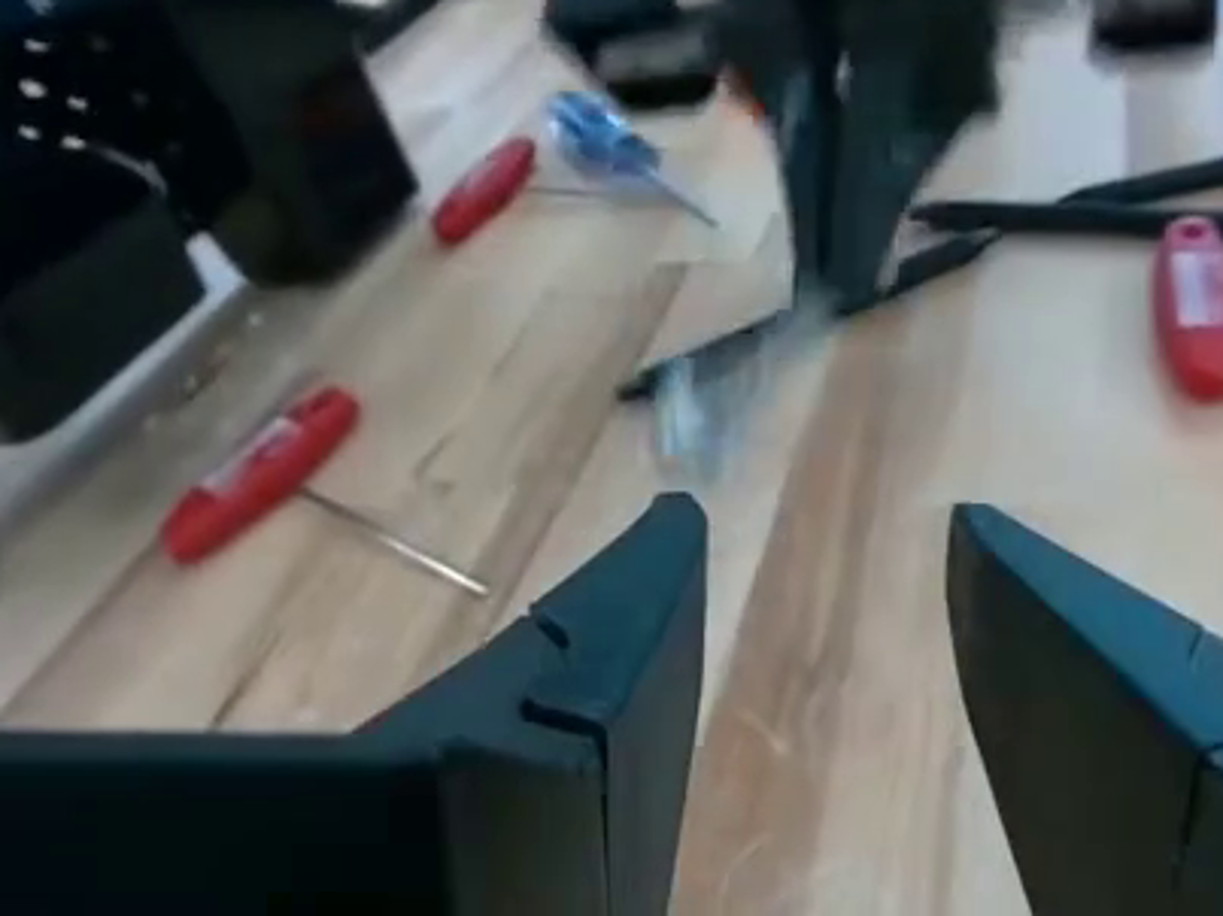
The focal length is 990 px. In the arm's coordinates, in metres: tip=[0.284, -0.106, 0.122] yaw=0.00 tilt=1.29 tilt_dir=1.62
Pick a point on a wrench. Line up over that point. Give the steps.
Wrench: at (702, 401)
Spot straight below the gripper: below the image
Offset right in the image ≈ -0.044 m
Offset up in the image ≈ 0.180 m
Image right, in the arm's axes = (cos(yaw), sin(yaw)) = (cos(0.00), sin(0.00)) = (1.000, 0.000)
Image up, in the arm's axes = (-sin(yaw), cos(yaw)) = (0.000, 1.000)
Move = offset right · image right + offset up · image up = -0.044 · (1.000, 0.000) + 0.180 · (0.000, 1.000) = (-0.044, 0.180) m
New position = tip + move = (0.284, -0.106) + (-0.044, 0.180) = (0.240, 0.074) m
Distance to move = √((-0.044)² + 0.180²) = 0.185 m
Lined up to begin with (within 0.02 m)? 0.185 ≥ 0.02, so no
